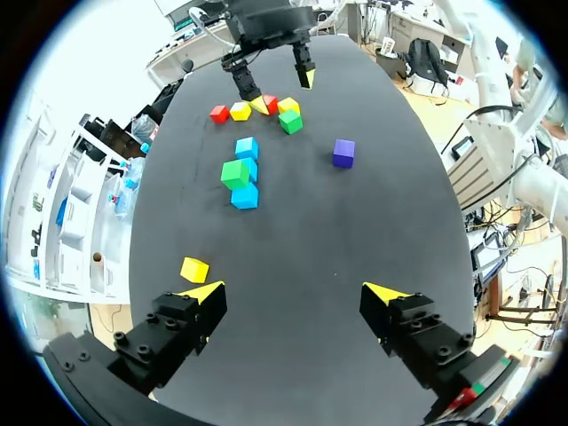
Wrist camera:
is point x=328, y=112 more distant from the lens than point x=448, y=261
True or false?
True
Report the depth value at point x=377, y=250. Measure in centimetres. A rough figure will do. Leave out the unit.
23
Ranking point x=438, y=121 and point x=210, y=160 by distance from the camera, which comes out farther?
point x=438, y=121
I need to know: is point x=200, y=191 nearer the camera than point x=433, y=206 is? True or false?
False
Measure how far point x=377, y=250 and point x=210, y=160 are from each other. Measure in centimetres. A rough figure will do. Leave out the unit.
33
